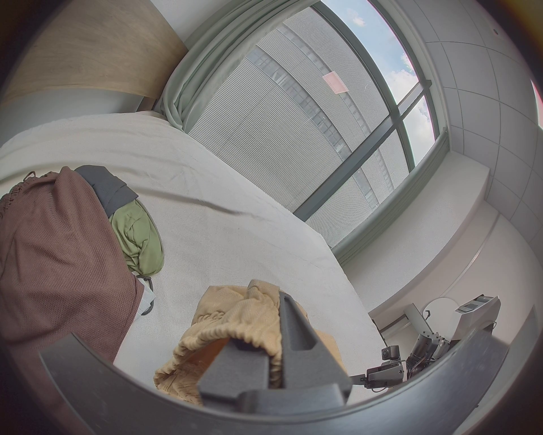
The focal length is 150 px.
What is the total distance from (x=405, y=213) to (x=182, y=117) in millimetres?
2665

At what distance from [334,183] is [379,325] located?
2267mm

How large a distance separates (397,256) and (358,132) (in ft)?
5.083

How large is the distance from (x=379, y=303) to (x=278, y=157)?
2.017m

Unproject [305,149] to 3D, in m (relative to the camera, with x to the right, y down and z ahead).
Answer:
(0.321, -0.616, 1.230)

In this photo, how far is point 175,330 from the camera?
0.167 m

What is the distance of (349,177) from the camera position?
135.2 cm

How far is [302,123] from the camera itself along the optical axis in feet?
3.574

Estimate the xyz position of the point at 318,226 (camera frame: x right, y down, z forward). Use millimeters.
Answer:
(549, 103, 1607)

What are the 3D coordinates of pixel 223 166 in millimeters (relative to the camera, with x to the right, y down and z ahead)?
(-314, -345, 931)

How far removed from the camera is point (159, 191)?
1.118 ft

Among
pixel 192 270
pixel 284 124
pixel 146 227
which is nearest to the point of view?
pixel 146 227

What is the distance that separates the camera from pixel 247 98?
2.940 ft

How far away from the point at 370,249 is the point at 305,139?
1680mm

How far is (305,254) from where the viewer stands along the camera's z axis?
0.828 meters

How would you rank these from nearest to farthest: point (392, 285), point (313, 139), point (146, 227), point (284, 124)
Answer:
point (146, 227)
point (284, 124)
point (313, 139)
point (392, 285)

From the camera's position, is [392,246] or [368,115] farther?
[392,246]

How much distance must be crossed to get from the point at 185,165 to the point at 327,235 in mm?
1622

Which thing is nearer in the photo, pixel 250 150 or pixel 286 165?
pixel 250 150

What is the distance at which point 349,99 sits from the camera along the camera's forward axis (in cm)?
100.5

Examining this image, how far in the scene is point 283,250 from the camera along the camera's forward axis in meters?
0.652

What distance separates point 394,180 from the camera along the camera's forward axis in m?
1.474

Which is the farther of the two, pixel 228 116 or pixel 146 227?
pixel 228 116
